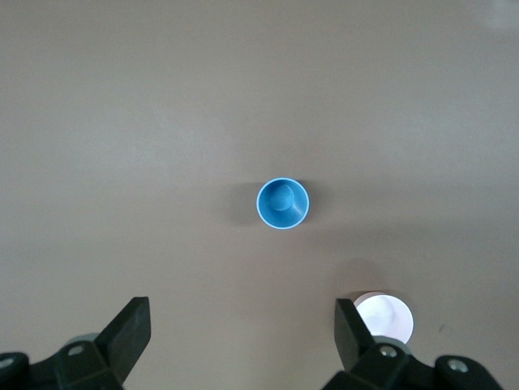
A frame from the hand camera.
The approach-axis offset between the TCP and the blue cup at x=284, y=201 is 0.437 meters.
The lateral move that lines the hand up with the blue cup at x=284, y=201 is 0.052 meters right.
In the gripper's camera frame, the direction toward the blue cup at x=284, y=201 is up.
